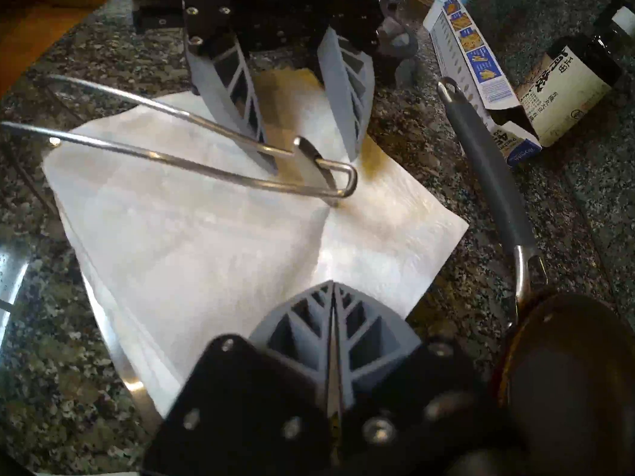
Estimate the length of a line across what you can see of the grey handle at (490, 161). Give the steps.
Physical size ≈ 2.4 cm
Edge pixels: (473, 169), (502, 156)
Size in pixels = √((502 − 473)² + (169 − 156)²) = 32 px
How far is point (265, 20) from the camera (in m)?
0.16
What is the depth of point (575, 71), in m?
0.26
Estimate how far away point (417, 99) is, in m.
0.34
